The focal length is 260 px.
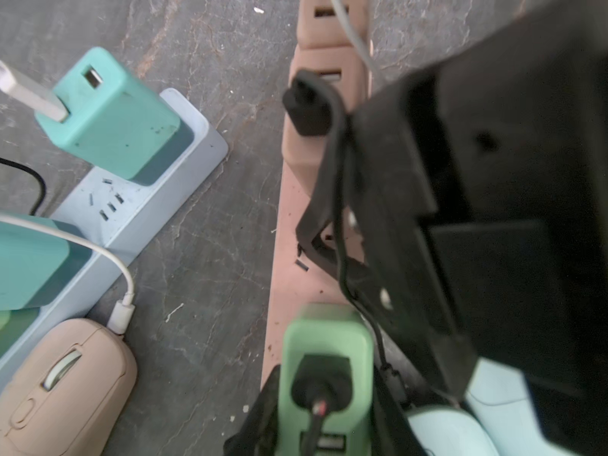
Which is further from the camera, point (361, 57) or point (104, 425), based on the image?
point (104, 425)

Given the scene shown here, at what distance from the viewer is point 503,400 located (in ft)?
0.31

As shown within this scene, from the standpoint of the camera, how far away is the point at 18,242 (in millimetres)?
124

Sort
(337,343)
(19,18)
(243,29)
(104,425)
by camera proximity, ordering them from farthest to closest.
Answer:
(19,18)
(243,29)
(104,425)
(337,343)

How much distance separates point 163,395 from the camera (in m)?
0.16

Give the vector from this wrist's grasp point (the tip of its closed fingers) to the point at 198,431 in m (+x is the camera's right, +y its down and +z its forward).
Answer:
(-0.068, 0.059, 0.058)

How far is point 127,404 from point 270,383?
0.461 feet

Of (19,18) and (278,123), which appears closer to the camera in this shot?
(278,123)

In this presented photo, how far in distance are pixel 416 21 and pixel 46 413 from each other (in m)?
0.30

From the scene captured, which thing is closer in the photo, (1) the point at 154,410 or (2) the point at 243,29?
(1) the point at 154,410

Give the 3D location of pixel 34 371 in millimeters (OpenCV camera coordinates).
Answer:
(-144, 73, 149)

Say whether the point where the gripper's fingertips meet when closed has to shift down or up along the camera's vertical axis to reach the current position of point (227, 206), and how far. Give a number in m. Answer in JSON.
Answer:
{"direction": "up", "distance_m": 0.064}

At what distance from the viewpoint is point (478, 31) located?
0.499ft

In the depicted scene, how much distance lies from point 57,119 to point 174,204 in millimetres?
69

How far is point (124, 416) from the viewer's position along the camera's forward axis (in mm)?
164

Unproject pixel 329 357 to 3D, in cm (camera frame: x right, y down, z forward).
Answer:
(0.7, 3.4, 7.0)

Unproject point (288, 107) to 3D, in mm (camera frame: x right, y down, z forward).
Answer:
(-4, -35, 80)

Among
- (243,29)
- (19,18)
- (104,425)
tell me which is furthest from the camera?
(19,18)

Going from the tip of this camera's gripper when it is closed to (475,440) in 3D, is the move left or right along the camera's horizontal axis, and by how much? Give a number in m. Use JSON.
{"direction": "right", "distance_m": 0.062}

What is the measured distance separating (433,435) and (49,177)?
0.29 m

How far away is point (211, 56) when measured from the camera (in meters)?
0.20

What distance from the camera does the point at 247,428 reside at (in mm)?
65

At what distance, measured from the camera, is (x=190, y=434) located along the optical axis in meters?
0.15

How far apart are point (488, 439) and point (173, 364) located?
16.7cm

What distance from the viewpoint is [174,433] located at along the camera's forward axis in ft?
0.51

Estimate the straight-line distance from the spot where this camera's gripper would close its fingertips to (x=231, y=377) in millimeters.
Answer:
82

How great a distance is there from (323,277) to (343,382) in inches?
2.27
